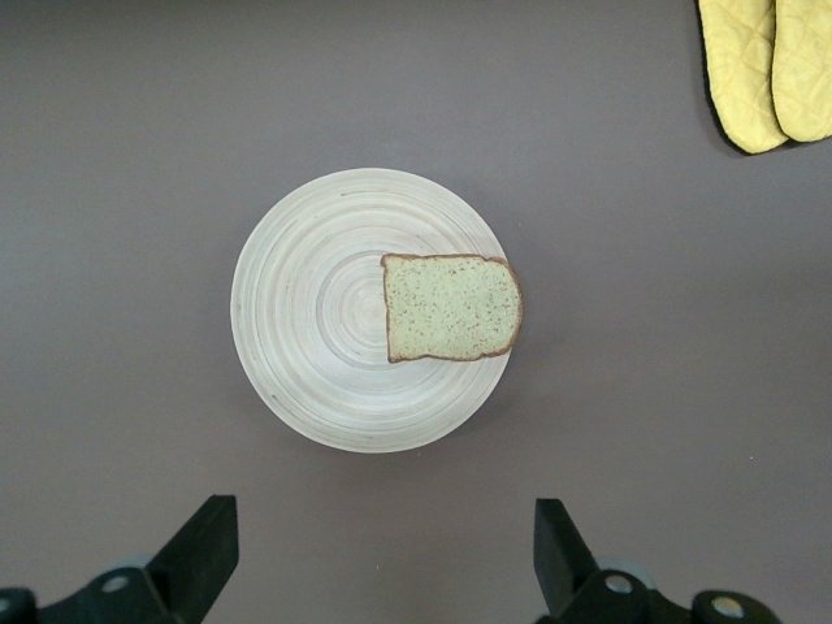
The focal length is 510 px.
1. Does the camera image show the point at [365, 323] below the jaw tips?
no
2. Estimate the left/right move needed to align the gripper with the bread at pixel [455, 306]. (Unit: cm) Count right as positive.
4.6
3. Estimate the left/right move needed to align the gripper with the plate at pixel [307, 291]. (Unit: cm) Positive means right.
-11.2
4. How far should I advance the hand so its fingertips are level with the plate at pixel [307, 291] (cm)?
38.5
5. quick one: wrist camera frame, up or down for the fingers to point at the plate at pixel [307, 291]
up
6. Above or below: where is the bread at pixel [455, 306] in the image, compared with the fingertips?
above
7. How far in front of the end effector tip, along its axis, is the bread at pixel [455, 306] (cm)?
35.5
